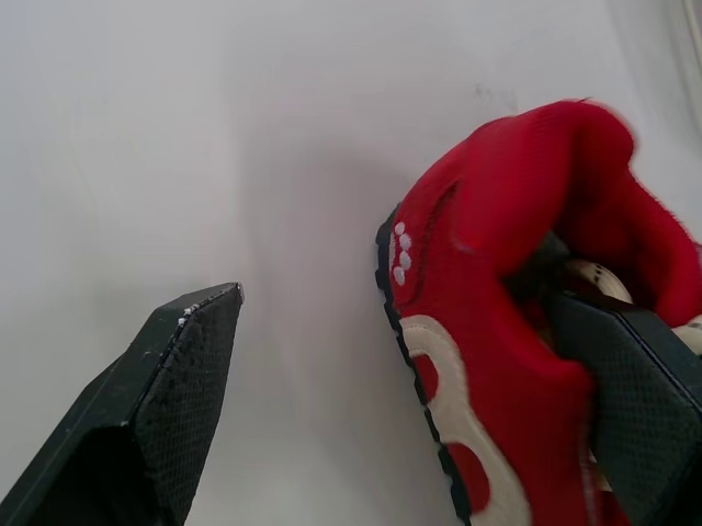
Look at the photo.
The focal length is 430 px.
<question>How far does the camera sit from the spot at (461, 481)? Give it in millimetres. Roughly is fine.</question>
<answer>roughly 105mm</answer>
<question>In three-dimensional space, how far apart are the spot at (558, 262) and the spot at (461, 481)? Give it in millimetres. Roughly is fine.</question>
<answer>roughly 59mm</answer>
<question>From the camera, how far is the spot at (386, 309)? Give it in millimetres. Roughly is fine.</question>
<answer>roughly 122mm</answer>
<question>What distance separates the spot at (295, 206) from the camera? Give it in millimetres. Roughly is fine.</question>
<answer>roughly 120mm</answer>
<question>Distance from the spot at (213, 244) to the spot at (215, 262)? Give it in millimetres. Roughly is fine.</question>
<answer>roughly 5mm</answer>
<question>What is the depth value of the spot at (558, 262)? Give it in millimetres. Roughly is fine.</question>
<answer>roughly 103mm</answer>
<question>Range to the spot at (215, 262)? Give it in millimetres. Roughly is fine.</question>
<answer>roughly 107mm</answer>
